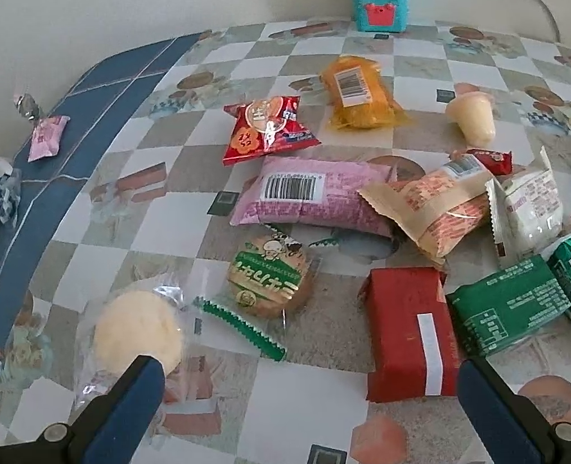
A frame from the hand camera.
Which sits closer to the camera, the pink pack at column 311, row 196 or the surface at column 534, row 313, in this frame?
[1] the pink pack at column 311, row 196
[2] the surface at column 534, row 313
2
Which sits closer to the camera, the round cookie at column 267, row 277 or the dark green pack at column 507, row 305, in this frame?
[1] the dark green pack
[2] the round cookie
1
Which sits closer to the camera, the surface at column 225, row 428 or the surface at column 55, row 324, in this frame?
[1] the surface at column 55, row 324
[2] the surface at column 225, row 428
2
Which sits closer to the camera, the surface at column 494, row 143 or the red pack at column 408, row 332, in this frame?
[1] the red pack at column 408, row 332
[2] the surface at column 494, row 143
1
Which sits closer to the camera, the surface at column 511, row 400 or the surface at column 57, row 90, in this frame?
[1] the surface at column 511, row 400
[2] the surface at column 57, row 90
1
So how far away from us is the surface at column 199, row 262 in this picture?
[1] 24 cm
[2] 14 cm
1
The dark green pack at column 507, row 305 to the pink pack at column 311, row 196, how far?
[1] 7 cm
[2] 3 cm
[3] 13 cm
3
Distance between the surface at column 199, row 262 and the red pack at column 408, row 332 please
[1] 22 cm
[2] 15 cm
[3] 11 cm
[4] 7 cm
2
